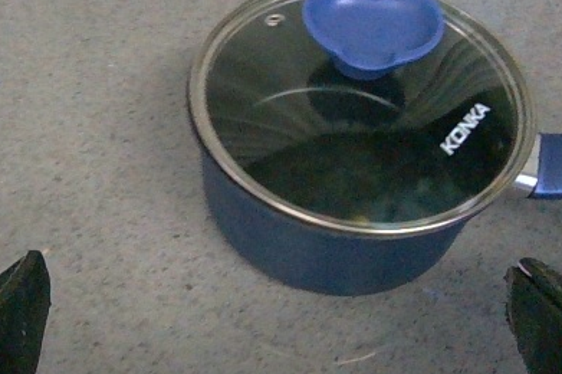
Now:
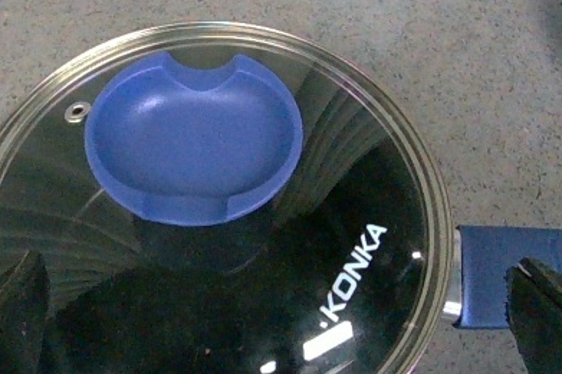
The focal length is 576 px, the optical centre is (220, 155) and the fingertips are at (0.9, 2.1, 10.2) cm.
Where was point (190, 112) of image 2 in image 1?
[369, 10]
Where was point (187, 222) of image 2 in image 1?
[368, 65]
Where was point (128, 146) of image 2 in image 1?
[329, 22]
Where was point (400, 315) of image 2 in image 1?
[495, 164]
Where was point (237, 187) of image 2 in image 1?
[401, 49]
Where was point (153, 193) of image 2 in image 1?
[347, 47]
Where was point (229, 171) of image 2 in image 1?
[395, 42]
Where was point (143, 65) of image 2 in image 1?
out of view
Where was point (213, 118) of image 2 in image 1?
[385, 15]
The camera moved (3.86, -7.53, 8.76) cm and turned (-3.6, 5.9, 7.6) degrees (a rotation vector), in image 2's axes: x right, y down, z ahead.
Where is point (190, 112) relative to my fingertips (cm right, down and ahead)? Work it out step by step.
Match in image 1: (369, 10)
Lens distortion: small
Corrected for the turn = (369, 10) rotated by (3.6, -5.9, -7.6) degrees = (287, -41)
Disparity in y = -41 - 112 = -153 px
Pixels from centre = -41 - 155 = -196 px
Depth = (focal length · move down - pixels from centre · move ahead) / disparity = (576 · (-7.53) - (-196) · 8.76) / (-153) = (-4337.28 - (-1716.96)) / (-153) = -2620.32 / (-153) = 17.1 cm
Right of the camera = (x - centre x) · depth / focal length = (190 - 220) · 17.1 / 576 = -0.9 cm
Down from the camera = (y - centre y) · depth / focal length = (112 - 155) · 17.1 / 576 = -1.3 cm
Offset = (right, down, depth) - fingertips = (-0.9, -1.3, 17.1) - (0.9, 2.1, 10.2) = (-1.8, -3.4, 6.9) cm
Is that point where the fingertips would close? no
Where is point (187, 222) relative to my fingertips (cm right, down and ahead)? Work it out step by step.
Match in image 1: (368, 65)
Lens distortion: small
Corrected for the turn = (368, 65) rotated by (3.6, -5.9, -7.6) degrees = (292, 15)
Disparity in y = 15 - 222 = -207 px
Pixels from centre = 15 - 155 = -140 px
Depth = (focal length · move down - pixels from centre · move ahead) / disparity = (576 · (-7.53) - (-140) · 8.76) / (-207) = (-4337.28 - (-1226.4)) / (-207) = -3110.88 / (-207) = 15.0 cm
Right of the camera = (x - centre x) · depth / focal length = (187 - 220) · 15.0 / 576 = -0.9 cm
Down from the camera = (y - centre y) · depth / focal length = (222 - 155) · 15.0 / 576 = 1.7 cm
Offset = (right, down, depth) - fingertips = (-0.9, 1.7, 15.0) - (0.9, 2.1, 10.2) = (-1.8, -0.4, 4.8) cm
Is that point where the fingertips would close? no
